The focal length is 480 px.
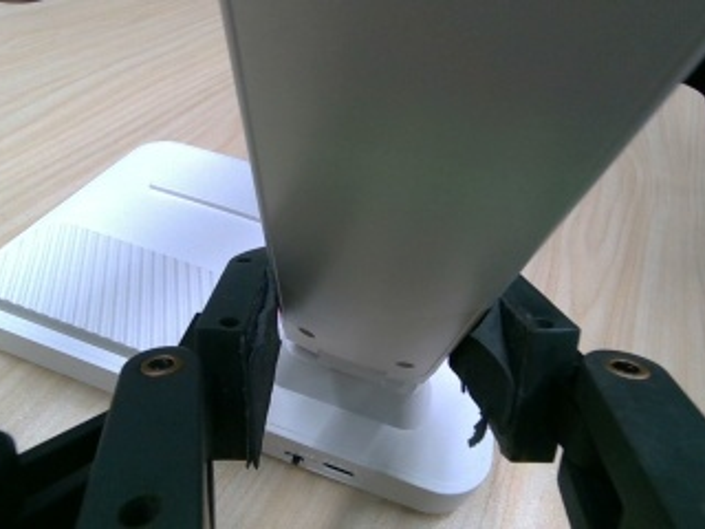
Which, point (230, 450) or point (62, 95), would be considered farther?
point (62, 95)

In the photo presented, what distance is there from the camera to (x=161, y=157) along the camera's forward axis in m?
0.205

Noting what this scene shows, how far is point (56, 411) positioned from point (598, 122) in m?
0.157

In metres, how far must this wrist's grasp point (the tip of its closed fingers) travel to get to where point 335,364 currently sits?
0.019

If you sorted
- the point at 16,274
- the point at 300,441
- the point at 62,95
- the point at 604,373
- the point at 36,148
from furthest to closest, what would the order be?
the point at 62,95
the point at 36,148
the point at 16,274
the point at 300,441
the point at 604,373

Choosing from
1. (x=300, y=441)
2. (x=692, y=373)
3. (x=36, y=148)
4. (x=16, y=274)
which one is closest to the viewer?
(x=300, y=441)

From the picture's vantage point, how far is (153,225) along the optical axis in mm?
175

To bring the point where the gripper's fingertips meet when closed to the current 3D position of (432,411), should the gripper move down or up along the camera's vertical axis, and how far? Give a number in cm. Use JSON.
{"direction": "down", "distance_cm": 3.3}

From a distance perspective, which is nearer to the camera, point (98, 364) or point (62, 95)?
point (98, 364)

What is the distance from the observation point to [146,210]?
180mm

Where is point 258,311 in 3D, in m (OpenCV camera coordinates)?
(-0.017, 0.009, 0.086)

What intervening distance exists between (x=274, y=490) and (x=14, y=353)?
9.3cm

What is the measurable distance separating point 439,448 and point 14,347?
130mm

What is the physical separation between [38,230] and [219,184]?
69mm

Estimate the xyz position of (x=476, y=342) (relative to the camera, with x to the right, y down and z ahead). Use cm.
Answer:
(2.2, 1.4, 8.8)

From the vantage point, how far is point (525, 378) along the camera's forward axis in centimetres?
7.8

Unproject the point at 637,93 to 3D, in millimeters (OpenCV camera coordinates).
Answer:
(23, -14, 39)

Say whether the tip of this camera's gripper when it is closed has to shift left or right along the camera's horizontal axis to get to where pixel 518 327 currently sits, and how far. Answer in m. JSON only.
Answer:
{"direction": "right", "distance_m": 0.024}

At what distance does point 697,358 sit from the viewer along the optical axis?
0.196 m

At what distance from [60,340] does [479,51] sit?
5.64 inches

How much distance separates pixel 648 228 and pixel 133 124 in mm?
279

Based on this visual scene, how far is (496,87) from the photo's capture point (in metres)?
0.041

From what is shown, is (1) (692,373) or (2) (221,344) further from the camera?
(1) (692,373)

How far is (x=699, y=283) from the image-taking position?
0.753 feet

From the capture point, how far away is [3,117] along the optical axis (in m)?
0.241

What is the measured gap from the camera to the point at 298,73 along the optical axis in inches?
1.74

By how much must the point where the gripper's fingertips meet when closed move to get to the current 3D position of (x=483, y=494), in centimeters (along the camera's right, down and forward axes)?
(3.5, 5.9, 2.6)
